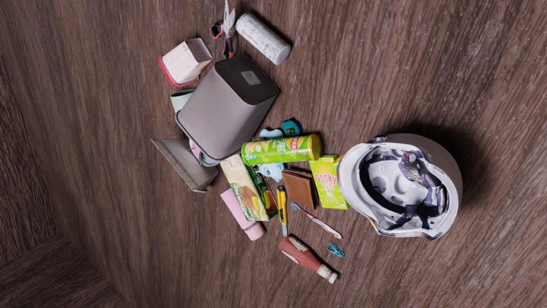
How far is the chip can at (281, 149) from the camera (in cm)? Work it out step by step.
Edges: (240, 152), (321, 146)
Physical size across the view: about 22.0 cm
Size in pixels = sqrt((321 - 240)^2 + (152 - 146)^2) = 81 px
Focal length: about 390 px
Distance from the camera = focal length * physical size / size in pixels = 390 * 22.0 / 81 = 105.9 cm
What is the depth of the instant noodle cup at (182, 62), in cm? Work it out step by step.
Edges: (165, 75), (209, 51)
Physical size across the view: about 15.0 cm
Size in pixels = sqrt((209 - 165)^2 + (75 - 51)^2) = 50 px
Distance from the camera = focal length * physical size / size in pixels = 390 * 15.0 / 50 = 117.0 cm
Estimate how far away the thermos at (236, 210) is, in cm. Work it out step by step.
Edges: (226, 190), (259, 237)
Physical size across the view: about 20.3 cm
Size in pixels = sqrt((259 - 226)^2 + (237 - 190)^2) = 57 px
Distance from the camera = focal length * physical size / size in pixels = 390 * 20.3 / 57 = 138.9 cm
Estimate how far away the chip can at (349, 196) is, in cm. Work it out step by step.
Edges: (342, 155), (377, 234)
Physical size across the view: about 21.4 cm
Size in pixels = sqrt((377 - 342)^2 + (234 - 155)^2) = 86 px
Distance from the camera = focal length * physical size / size in pixels = 390 * 21.4 / 86 = 97.0 cm
